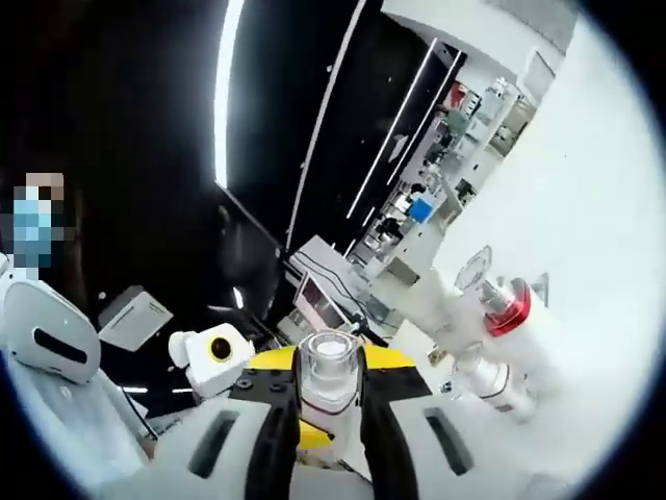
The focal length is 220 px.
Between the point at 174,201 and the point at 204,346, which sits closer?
the point at 204,346

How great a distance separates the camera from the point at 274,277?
27.53 inches

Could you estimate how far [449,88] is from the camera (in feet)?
13.262

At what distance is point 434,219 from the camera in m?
2.622

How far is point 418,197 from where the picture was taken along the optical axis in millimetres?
2898

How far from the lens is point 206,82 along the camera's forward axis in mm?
1161

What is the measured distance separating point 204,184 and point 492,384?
239.4 cm

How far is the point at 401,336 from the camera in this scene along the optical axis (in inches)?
24.18

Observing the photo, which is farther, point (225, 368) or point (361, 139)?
point (361, 139)

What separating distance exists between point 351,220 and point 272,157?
3.791m

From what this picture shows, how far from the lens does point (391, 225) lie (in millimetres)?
4756

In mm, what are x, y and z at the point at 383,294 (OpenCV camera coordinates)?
(942, 790, 3781)

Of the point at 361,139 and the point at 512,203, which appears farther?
the point at 361,139

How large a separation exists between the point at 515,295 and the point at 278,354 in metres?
0.355

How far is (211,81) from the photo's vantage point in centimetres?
114.6

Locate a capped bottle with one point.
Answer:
(329, 380)

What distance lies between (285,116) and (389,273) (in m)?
3.048

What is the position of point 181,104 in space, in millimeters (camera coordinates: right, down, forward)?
(-1186, -1157, 1156)
